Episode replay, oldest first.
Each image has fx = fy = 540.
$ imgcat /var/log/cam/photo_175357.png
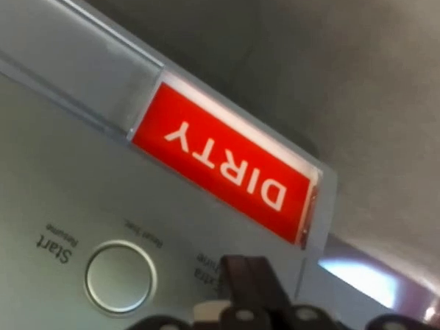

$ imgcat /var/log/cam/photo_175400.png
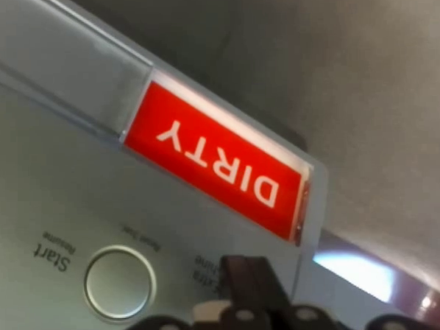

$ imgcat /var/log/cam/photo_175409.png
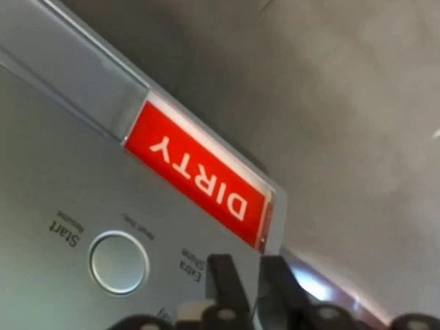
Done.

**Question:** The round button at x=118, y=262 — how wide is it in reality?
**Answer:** My estimate is 2.3 centimeters.

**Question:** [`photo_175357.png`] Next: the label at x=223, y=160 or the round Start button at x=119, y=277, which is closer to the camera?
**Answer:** It's the round Start button.

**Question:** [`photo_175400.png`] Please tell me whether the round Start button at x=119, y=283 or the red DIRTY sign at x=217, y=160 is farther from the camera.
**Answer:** The red DIRTY sign, it's more distant.

